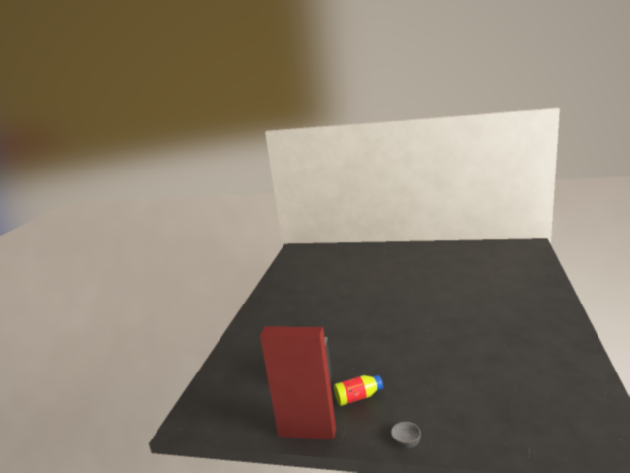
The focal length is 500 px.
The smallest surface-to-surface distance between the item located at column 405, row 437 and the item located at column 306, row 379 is 11.3 cm.
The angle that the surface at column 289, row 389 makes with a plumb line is 0°.
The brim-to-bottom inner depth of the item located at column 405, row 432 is 1.3 cm.
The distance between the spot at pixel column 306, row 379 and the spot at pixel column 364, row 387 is 18.1 cm.
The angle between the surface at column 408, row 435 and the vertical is 90°.
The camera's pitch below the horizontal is 22°.
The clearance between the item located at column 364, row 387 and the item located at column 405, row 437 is 9.9 cm.
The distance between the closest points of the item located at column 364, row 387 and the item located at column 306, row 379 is 5.4 cm.
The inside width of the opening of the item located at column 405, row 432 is 5.3 cm.
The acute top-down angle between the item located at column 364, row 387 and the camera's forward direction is 76°.
